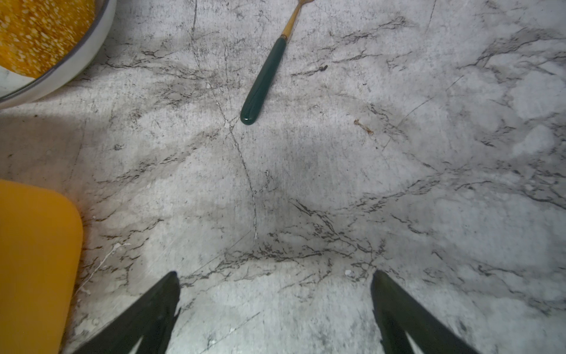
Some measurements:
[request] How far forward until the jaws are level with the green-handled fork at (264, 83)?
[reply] 0.127 m
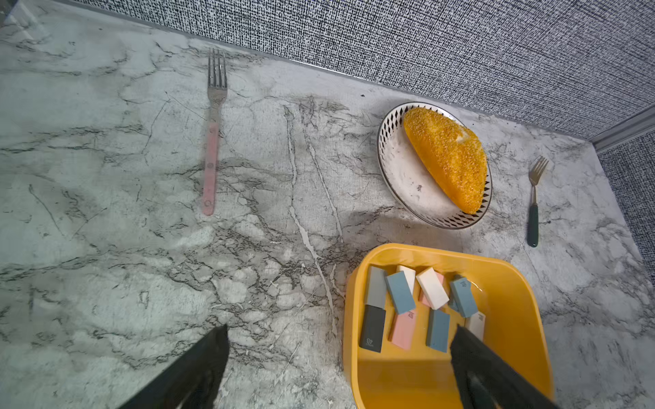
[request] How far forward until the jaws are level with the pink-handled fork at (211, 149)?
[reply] 0.219 m
